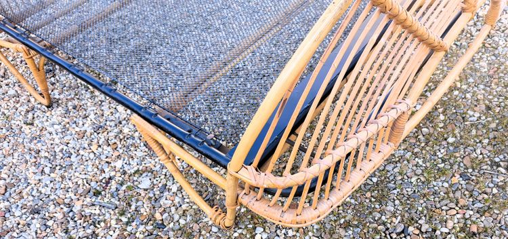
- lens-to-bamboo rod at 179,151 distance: 1.59 metres
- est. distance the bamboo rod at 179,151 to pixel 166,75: 0.24 metres
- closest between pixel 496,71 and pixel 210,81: pixel 210,81
